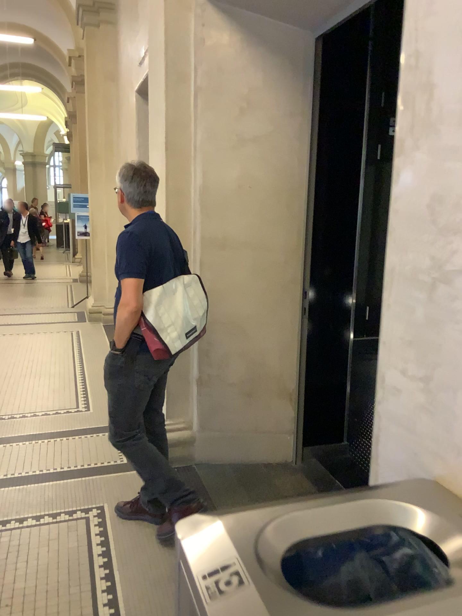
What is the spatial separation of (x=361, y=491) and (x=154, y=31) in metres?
2.88

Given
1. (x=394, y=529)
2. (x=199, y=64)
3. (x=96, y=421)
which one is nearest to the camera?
(x=394, y=529)

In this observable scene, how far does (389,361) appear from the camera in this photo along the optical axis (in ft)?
4.11

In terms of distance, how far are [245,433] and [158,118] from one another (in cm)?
199

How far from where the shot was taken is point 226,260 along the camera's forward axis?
303 centimetres

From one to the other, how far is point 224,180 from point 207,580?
2.44m

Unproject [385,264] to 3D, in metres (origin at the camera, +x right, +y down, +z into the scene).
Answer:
(0.38, -0.10, 1.28)

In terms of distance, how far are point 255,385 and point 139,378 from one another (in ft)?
3.41

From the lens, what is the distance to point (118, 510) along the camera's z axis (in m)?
2.69

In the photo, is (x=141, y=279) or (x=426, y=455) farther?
(x=141, y=279)

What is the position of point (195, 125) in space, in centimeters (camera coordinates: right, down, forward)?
(-21, -102, 289)

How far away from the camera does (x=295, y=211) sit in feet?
9.80

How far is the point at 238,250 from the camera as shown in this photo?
3021mm

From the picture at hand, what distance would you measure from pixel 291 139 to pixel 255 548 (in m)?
2.49

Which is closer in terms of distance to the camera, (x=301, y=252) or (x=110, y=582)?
(x=110, y=582)

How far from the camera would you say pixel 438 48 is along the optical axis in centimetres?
105

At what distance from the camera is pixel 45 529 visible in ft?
8.31

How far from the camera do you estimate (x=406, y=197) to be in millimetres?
1170

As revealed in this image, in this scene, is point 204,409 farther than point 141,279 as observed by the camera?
Yes

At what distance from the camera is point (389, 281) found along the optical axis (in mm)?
1254

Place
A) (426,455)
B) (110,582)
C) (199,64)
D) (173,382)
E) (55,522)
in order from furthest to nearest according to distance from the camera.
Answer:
(173,382) → (199,64) → (55,522) → (110,582) → (426,455)

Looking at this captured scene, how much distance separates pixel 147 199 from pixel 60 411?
230 cm

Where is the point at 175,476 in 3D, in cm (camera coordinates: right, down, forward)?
(-26, 80, 240)
